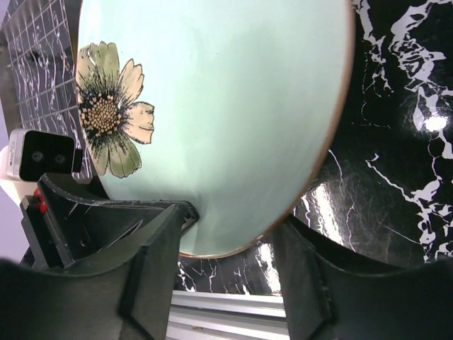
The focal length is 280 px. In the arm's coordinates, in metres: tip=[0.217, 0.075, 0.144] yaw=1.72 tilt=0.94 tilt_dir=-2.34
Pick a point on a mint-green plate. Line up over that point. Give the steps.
Mint-green plate: at (211, 99)
Where the gripper would land: (322, 174)
Error right in the image ≈ -0.011 m
Error up in the image ≈ 0.058 m
Image right, in the arm's axes = (cos(yaw), sin(yaw)) = (cos(1.72), sin(1.72)) = (-0.149, 0.989)
Image up, in the arm's axes = (-sin(yaw), cos(yaw)) = (-0.989, -0.149)
Move = error right × image right + error up × image up = -0.011 × (-0.149, 0.989) + 0.058 × (-0.989, -0.149) = (-0.056, -0.020) m
New position = tip + move = (0.217, 0.075) + (-0.056, -0.020) = (0.161, 0.055) m
Length of the move = √((-0.056)² + (-0.020)²) = 0.059 m
Lined up already (within 0.02 m)? 0.059 ≥ 0.02, so no
